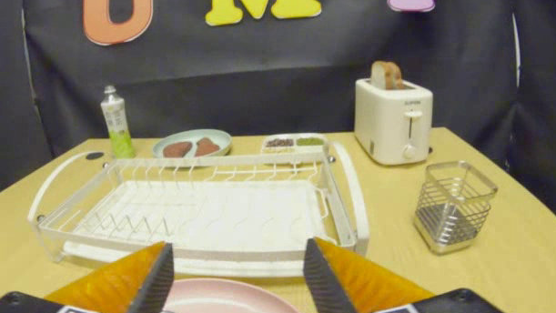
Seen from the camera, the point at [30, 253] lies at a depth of 30.2 centimeters.
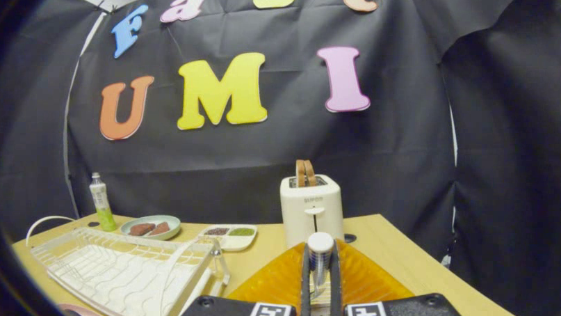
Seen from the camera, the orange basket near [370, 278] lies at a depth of 8.8 centimeters.
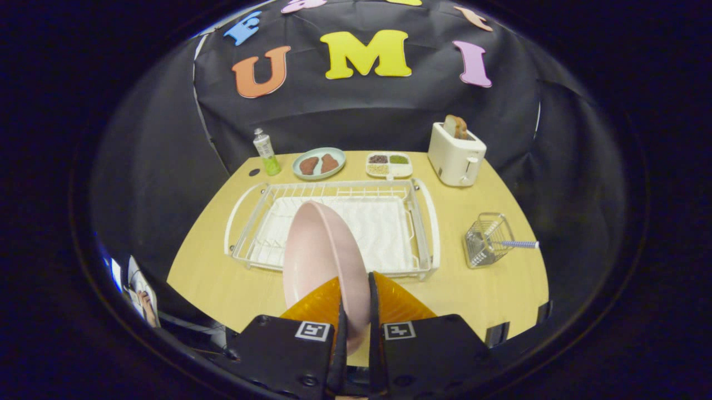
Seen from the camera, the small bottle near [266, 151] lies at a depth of 55.1 centimeters.
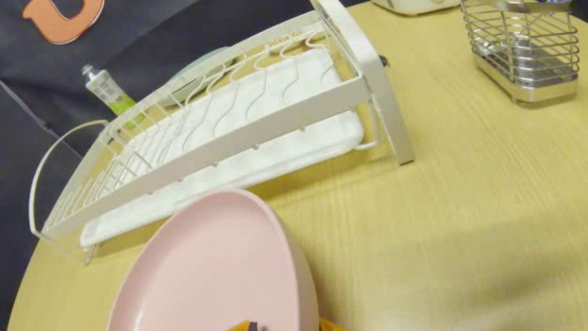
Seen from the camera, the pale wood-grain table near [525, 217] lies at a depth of 13.7 centimeters.
